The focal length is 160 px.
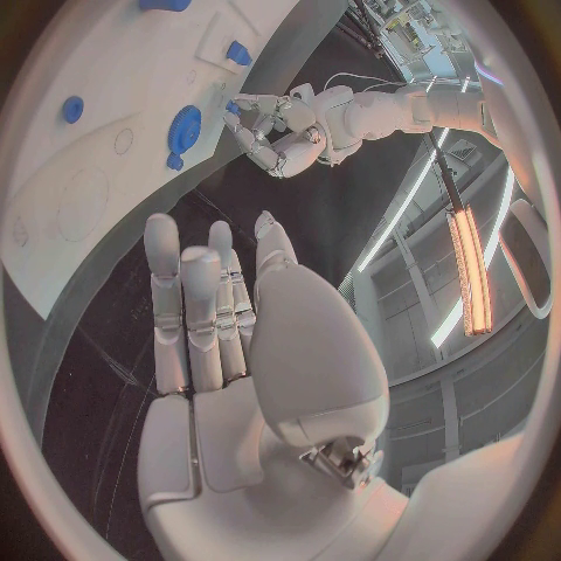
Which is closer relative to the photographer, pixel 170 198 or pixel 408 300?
pixel 170 198

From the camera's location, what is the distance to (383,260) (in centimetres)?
260.1

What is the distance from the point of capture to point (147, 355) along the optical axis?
52.1 centimetres

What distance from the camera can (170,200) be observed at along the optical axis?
25.6 centimetres

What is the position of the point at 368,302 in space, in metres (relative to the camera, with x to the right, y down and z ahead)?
(1.422, 0.271, 2.143)

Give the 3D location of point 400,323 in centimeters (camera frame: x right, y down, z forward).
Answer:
(199.8, 55.3, 201.8)

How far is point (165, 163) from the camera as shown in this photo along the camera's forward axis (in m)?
0.177

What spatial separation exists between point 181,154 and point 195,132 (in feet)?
0.182

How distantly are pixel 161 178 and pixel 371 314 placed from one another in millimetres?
2450

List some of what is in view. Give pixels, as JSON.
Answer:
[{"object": "orange strip lamp", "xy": [464, 240]}]

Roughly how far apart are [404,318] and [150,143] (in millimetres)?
2937

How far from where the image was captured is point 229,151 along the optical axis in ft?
1.351

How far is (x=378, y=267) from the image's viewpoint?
268.6cm

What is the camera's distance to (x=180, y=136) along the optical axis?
15.8cm

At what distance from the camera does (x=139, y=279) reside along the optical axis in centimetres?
57.6

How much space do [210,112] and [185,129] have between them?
8.7 cm

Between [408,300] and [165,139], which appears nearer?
[165,139]

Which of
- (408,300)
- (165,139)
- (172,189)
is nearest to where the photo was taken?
(165,139)
